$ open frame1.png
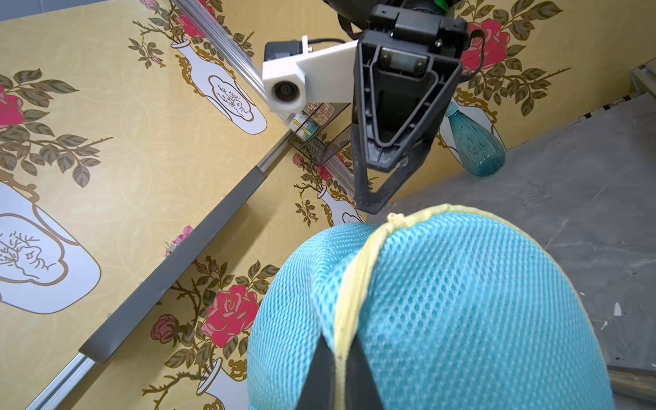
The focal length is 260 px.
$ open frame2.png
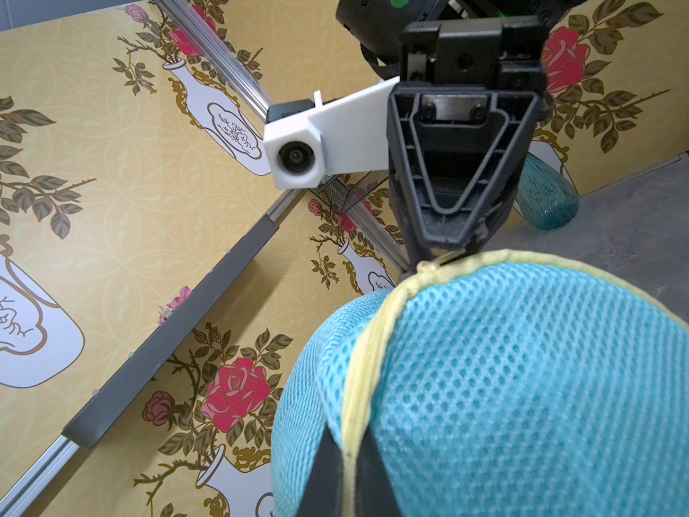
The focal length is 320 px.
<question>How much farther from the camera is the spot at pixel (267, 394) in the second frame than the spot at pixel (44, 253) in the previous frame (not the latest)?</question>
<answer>176 mm</answer>
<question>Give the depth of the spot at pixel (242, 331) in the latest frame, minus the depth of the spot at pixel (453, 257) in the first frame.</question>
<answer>547 mm</answer>
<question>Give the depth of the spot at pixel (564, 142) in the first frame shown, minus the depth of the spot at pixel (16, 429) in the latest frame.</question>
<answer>89 mm</answer>
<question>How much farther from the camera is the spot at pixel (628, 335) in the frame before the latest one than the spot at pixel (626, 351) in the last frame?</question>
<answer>183 mm</answer>
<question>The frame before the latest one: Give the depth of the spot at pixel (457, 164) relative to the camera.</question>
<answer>768 mm</answer>
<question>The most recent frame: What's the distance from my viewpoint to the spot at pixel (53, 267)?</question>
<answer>501 mm</answer>
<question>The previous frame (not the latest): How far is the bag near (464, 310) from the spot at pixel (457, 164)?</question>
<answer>767 mm</answer>
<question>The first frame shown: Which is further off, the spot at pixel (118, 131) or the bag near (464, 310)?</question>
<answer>The spot at pixel (118, 131)</answer>
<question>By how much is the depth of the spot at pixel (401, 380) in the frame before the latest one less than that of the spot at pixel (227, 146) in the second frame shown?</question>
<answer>695 mm</answer>
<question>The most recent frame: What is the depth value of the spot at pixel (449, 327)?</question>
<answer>96 mm</answer>
